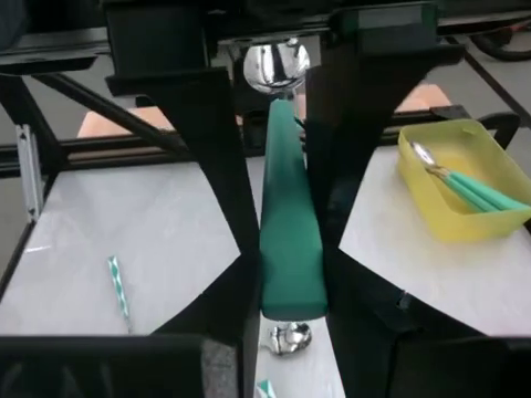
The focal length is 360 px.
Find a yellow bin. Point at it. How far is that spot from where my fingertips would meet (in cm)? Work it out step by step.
Where the fingertips would meet: pixel (288, 262), depth ~ 10.9 cm
Yellow bin: pixel (467, 150), depth ~ 56.4 cm
Forward = object depth - fingertip depth = 56.4 - 10.9 = 45.5 cm
Right of the fingertips ~ 32.9 cm
Down from the fingertips ~ -9.8 cm
Total distance = sqrt(forward**2 + right**2 + down**2) = sqrt(45.5**2 + 32.9**2 + (-9.8)**2) = 57.0 cm
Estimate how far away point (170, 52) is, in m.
0.089
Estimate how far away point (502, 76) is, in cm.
231.8
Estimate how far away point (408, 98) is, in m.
0.716
